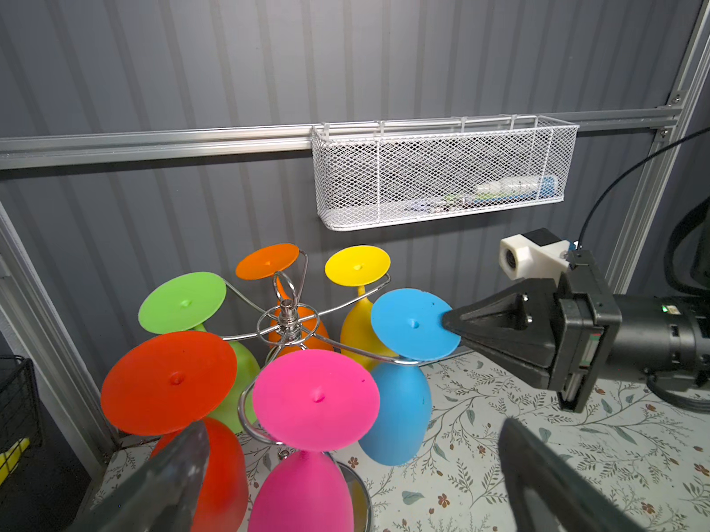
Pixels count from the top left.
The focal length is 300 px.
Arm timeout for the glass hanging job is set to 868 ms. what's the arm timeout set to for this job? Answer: 868 ms
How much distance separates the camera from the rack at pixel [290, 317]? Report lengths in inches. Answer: 10.7 inches
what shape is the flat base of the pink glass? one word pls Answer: Round
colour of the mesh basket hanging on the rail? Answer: White
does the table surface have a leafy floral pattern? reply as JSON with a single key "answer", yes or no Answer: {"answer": "yes"}
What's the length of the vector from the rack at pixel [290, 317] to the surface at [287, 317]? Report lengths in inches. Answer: 0.1 inches
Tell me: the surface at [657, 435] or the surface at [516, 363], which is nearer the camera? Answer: the surface at [516, 363]
